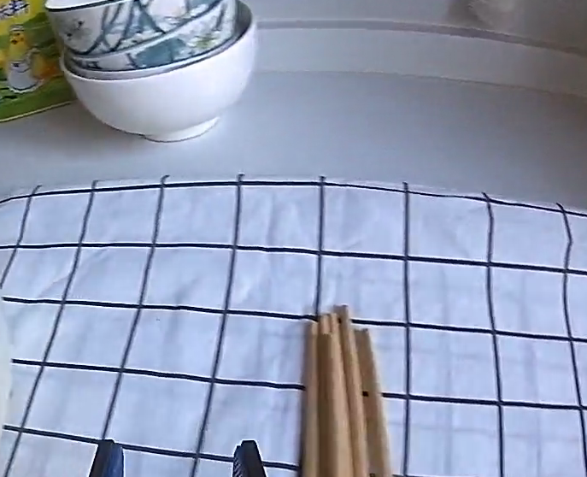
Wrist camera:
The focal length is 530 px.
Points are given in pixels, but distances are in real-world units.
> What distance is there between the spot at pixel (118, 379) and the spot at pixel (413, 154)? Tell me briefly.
roughly 24.0 centimeters
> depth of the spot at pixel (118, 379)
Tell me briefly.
Close to 24.1 centimeters.
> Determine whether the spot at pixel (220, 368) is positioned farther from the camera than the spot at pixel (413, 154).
Nope.
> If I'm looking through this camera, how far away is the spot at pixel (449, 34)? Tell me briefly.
Roughly 39.2 centimeters.
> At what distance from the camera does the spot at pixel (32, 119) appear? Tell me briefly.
About 41.4 centimeters from the camera.
